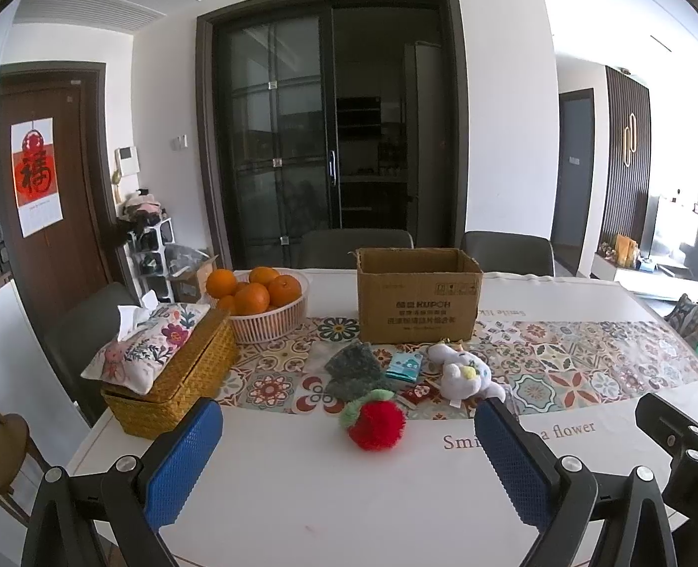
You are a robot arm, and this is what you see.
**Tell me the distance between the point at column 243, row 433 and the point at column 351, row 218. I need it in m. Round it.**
roughly 1.75 m

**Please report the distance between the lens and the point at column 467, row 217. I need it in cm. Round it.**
roughly 164 cm

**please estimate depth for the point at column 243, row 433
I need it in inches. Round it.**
roughly 16 in

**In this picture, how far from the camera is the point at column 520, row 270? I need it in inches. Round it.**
roughly 37 in

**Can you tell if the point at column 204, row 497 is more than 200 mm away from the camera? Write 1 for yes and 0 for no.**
1

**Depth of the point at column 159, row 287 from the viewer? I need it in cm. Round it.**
roughly 180 cm

